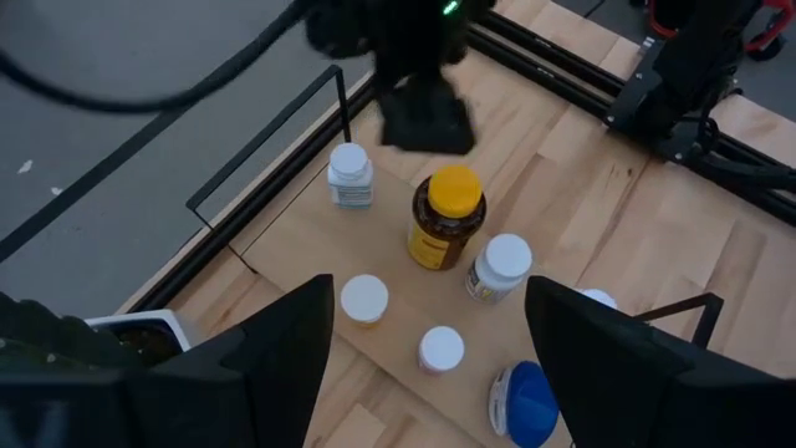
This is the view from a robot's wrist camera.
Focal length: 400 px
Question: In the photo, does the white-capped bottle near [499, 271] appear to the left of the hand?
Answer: No.

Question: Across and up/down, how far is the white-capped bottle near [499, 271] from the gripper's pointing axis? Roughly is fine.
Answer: Right: 8 centimetres; down: 11 centimetres.

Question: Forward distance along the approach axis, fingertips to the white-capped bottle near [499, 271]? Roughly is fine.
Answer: About 24 centimetres.

